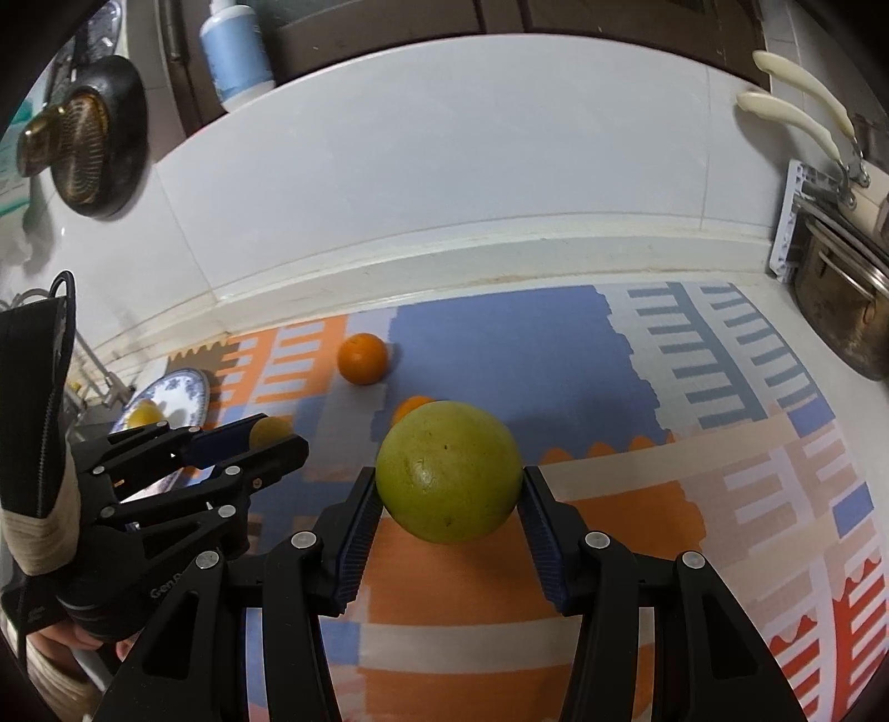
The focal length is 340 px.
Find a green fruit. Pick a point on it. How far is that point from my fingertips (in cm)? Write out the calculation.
Where the fingertips would meet: pixel (452, 476), depth ≈ 12.9 cm
Green fruit: pixel (449, 471), depth ≈ 9.0 cm
Forward = object depth − fingertip depth = 9.0 − 12.9 = -3.9 cm
Right of the fingertips ≈ -0.1 cm
Down from the fingertips ≈ -1.3 cm
Distance = √(forward² + right² + down²) = √((-3.9)² + (-0.1)² + (-1.3)²) = 4.1 cm
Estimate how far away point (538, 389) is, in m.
0.229
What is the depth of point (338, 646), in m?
0.130
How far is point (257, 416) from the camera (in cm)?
16.5
